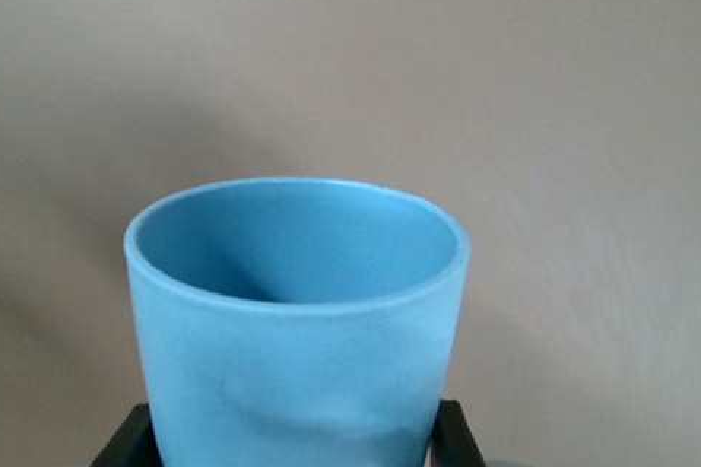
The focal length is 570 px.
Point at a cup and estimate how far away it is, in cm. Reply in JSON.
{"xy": [275, 421], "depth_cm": 11.2}
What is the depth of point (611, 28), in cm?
31.2
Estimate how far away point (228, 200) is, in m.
0.160
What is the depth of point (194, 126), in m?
0.328
